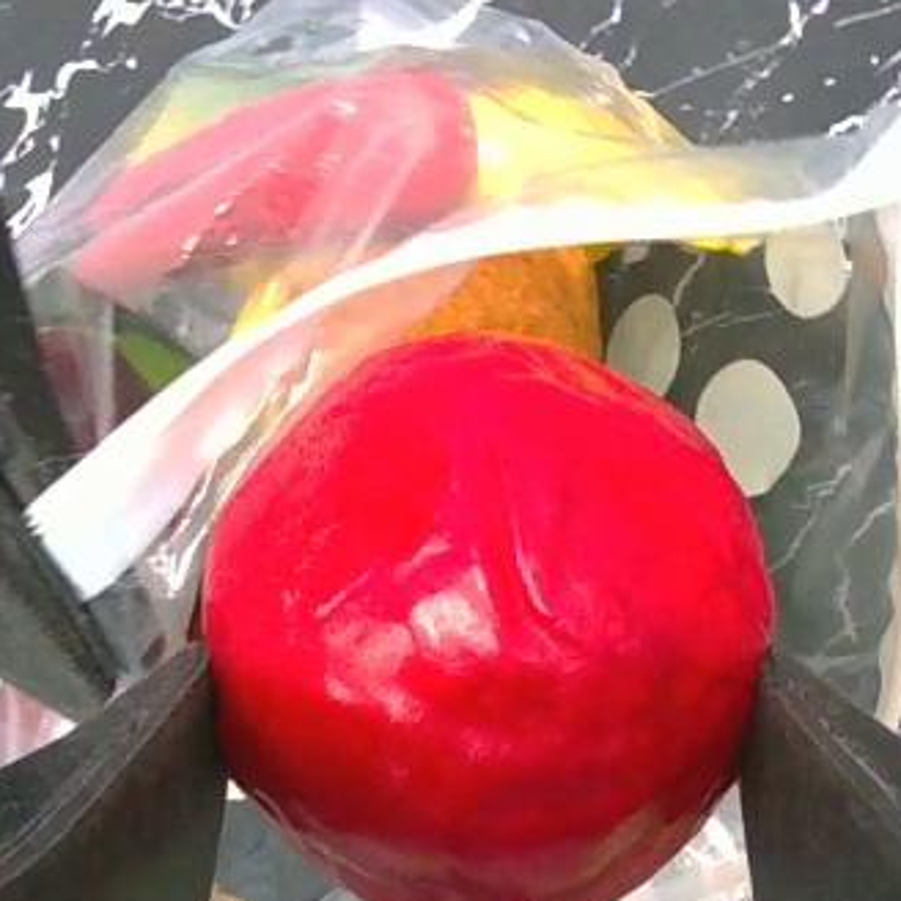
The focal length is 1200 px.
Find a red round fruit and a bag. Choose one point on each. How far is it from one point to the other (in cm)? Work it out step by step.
Red round fruit: at (487, 600), depth ≈ 12.1 cm
Bag: at (391, 138), depth ≈ 23.1 cm
Difference in the image plane ≈ 8.4 cm
Depth difference = 23.1 - 12.1 = 11.0 cm
Total distance = √(difference in the image plane² + depth difference²) = √(8.4² + 11.0²) = 13.8 cm
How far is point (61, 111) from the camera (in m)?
0.40
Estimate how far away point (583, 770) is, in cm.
12.3
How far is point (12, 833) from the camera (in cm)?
8.7
